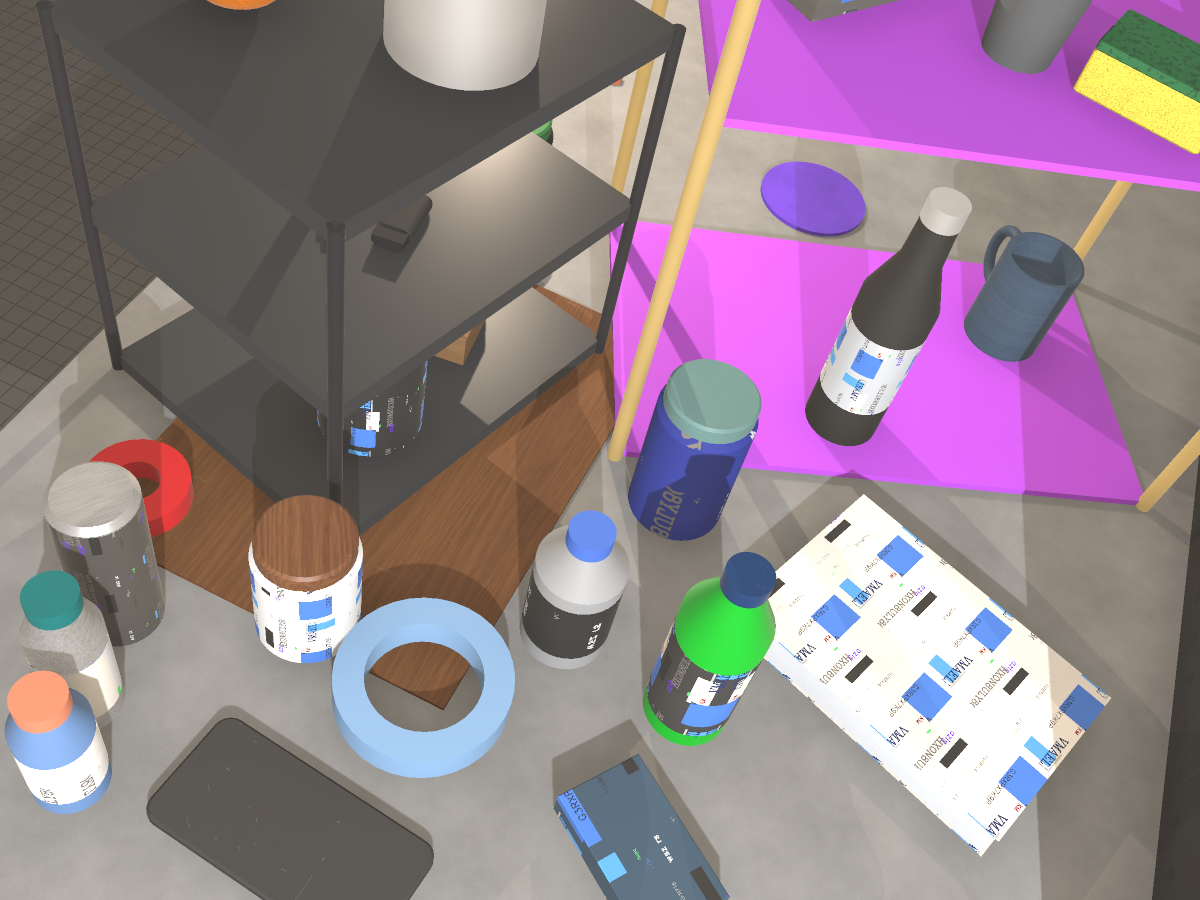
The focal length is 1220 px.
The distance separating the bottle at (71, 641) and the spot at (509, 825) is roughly 11 inches.
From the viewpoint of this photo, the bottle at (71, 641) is 26 inches away.
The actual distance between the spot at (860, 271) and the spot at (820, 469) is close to 10 inches.
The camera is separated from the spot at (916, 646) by 33 inches.
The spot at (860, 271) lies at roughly 44 inches from the camera.
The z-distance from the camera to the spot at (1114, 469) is 40 inches.
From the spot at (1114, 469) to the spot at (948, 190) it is 13 inches.
